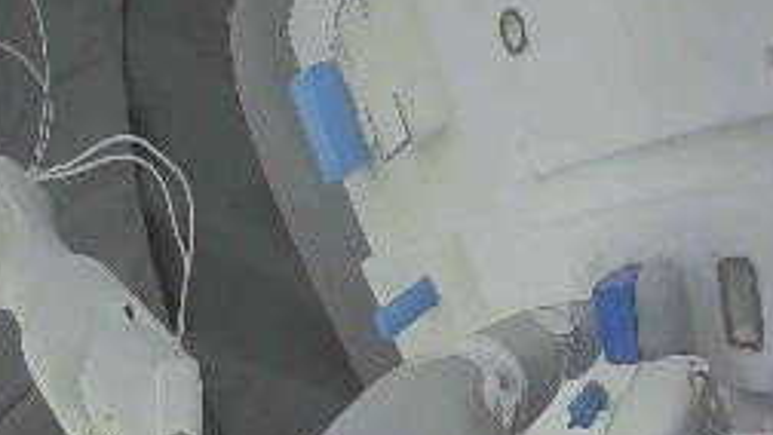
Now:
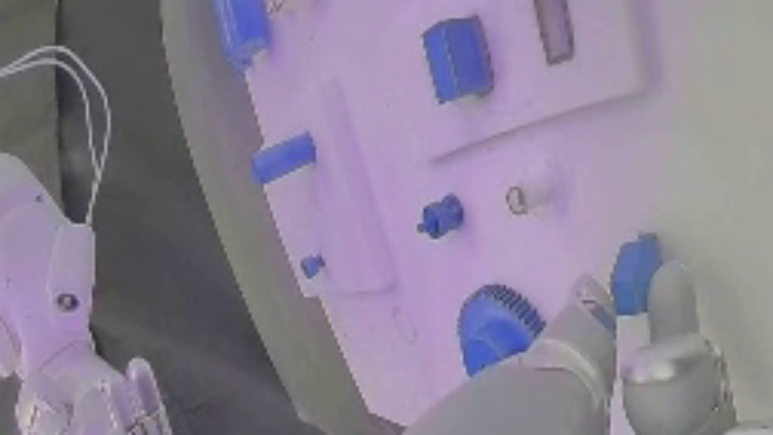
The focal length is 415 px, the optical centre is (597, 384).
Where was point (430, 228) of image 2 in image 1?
[578, 424]
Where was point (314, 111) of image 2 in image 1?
[433, 258]
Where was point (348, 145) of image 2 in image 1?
[475, 299]
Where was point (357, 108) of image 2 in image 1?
[484, 268]
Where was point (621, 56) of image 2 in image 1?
out of view
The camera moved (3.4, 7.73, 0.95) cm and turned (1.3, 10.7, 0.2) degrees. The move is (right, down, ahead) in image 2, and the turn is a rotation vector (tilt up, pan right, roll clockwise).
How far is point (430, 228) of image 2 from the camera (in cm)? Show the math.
Same point in image 1: (578, 424)
Lens distortion: too large to triangulate
Estimated depth ≈ 18.1 cm
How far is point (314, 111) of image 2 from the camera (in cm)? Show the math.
Same point in image 1: (433, 258)
Lens distortion: too large to triangulate
Estimated depth ≈ 19.5 cm
